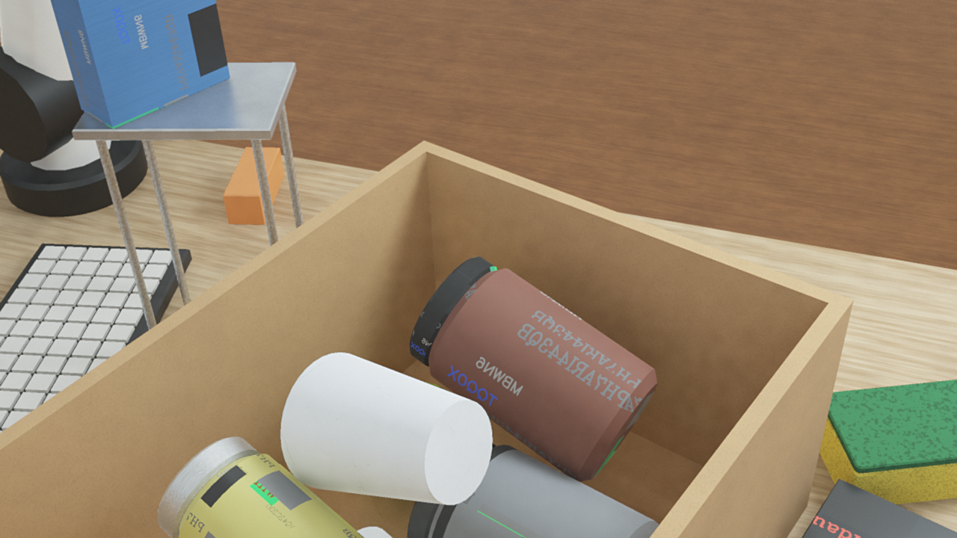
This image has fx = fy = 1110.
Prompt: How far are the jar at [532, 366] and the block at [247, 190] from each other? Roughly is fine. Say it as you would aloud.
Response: forty-three centimetres

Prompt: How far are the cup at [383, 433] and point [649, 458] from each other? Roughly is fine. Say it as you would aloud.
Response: twenty-seven centimetres

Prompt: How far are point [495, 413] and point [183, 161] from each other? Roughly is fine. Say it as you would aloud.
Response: fifty-four centimetres

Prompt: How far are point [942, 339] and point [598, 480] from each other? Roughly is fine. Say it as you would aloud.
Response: thirty centimetres

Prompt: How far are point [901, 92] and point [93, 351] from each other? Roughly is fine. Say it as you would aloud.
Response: two hundred eighteen centimetres

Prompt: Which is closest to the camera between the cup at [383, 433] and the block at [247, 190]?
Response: the cup

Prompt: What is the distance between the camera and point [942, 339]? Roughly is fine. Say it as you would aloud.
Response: eighty-three centimetres

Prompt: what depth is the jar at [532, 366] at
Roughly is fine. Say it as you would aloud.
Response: sixty-two centimetres

